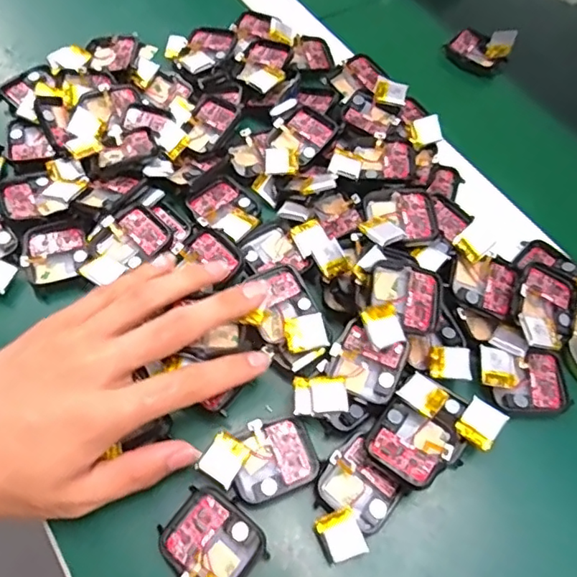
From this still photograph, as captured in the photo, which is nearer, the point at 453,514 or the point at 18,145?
the point at 453,514

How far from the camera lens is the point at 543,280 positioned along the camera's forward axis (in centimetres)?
31.9

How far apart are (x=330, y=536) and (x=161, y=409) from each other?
0.326 ft

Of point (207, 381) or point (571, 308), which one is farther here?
point (571, 308)

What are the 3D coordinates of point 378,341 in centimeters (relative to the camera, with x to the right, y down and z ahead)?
(4.5, 2.7, 27.7)

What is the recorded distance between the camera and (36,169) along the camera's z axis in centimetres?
35.8

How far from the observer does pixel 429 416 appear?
274mm

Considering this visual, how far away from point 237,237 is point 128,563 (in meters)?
0.181

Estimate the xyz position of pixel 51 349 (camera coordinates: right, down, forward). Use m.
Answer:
(-0.114, 0.029, 0.262)

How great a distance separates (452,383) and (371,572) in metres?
0.106

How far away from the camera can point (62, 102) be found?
1.213 feet

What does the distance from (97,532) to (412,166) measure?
10.83 inches

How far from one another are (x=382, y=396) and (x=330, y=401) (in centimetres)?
2.9

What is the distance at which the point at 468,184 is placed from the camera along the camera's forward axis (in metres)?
0.365

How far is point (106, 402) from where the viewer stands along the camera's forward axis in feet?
0.812

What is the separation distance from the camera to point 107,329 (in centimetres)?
26.8

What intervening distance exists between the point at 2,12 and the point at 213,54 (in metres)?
0.194

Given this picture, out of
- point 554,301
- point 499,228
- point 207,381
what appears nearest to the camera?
point 207,381

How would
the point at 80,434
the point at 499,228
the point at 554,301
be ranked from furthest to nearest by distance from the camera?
the point at 499,228
the point at 554,301
the point at 80,434

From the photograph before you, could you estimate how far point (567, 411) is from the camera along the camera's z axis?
11.93 inches

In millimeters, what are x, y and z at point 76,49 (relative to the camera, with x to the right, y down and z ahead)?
(-154, -173, 397)

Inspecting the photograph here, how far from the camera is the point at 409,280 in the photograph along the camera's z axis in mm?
299

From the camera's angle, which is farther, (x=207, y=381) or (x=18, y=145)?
(x=18, y=145)
